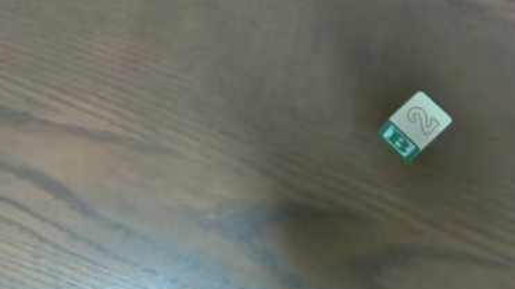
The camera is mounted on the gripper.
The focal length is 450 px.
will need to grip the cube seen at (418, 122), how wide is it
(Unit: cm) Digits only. 3.8
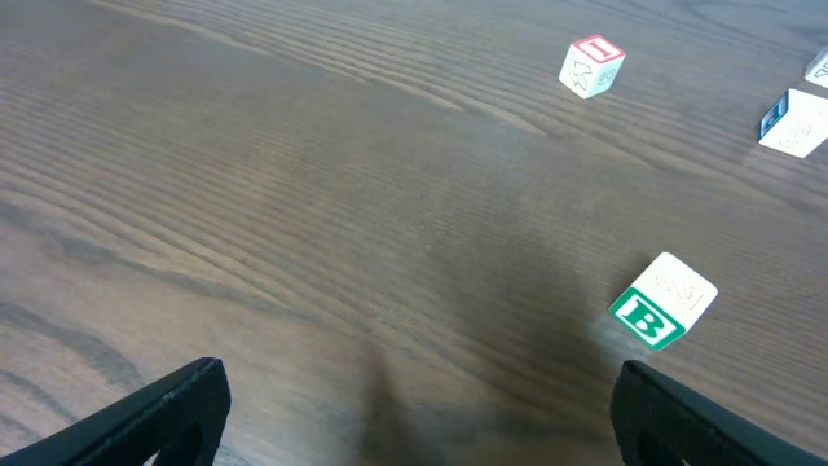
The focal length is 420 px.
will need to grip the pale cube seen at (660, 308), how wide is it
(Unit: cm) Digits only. 4.1
